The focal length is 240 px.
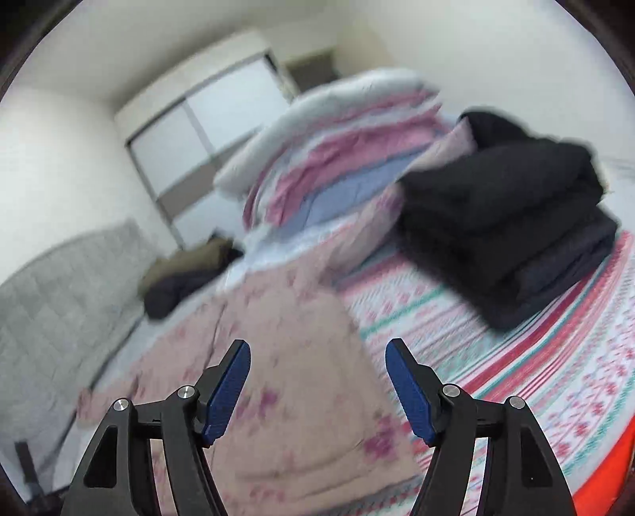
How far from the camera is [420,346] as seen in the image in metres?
0.276

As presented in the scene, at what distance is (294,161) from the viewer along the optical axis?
2.485 feet

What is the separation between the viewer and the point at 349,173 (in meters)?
0.770

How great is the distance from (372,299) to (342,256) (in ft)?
0.398

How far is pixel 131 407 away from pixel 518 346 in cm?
32.1

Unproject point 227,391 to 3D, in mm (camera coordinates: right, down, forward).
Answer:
(-34, 43, 80)

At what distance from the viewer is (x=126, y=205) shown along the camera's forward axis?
151.0 cm

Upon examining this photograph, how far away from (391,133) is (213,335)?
0.813 metres

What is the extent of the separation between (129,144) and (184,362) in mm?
2608

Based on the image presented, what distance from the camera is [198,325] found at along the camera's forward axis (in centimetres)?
59.2

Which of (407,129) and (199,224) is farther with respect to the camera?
(199,224)

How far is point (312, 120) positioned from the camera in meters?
0.700

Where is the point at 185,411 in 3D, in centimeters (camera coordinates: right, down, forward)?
(-4.2, 4.2, 6.0)

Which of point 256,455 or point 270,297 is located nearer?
point 256,455

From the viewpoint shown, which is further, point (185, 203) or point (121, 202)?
point (185, 203)

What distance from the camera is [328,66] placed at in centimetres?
205.1

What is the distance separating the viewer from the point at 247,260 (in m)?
0.961
